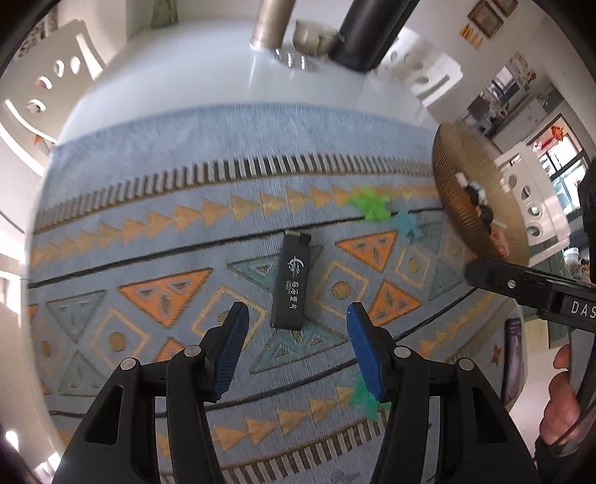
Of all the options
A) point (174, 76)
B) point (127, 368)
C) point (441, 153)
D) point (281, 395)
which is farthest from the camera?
point (174, 76)

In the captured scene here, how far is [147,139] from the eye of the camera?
0.644ft

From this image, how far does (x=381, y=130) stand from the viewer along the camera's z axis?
311mm

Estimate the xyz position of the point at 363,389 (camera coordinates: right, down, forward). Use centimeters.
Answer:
(6.0, 12.3, 16.7)

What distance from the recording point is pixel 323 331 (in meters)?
0.18

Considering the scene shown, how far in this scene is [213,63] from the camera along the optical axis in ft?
0.94

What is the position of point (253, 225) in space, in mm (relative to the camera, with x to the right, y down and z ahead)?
(-37, -20, 196)

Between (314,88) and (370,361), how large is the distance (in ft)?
1.29

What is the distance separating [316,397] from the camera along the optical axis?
0.512 ft

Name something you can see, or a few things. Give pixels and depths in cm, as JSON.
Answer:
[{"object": "white table", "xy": [186, 75], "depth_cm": 25.8}, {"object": "patterned blue runner", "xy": [148, 159], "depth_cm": 18.9}]

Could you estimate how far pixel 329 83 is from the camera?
338 millimetres

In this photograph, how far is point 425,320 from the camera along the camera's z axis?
209 millimetres

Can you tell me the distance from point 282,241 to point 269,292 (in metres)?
0.04

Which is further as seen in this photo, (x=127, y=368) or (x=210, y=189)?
(x=210, y=189)

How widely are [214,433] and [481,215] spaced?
17.49 inches

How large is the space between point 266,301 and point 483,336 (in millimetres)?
309

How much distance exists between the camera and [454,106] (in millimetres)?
1049
